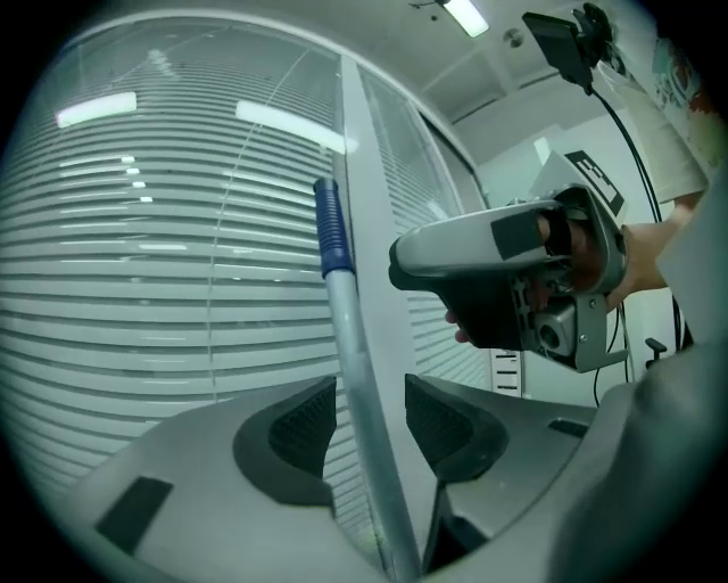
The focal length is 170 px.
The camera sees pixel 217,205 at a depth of 0.15 m.
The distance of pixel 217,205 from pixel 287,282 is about 0.13 m.
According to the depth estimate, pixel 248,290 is 0.16 m from the camera.
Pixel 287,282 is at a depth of 0.19 m.
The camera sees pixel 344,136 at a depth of 0.29 m.
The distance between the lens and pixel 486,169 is 1.27 m.
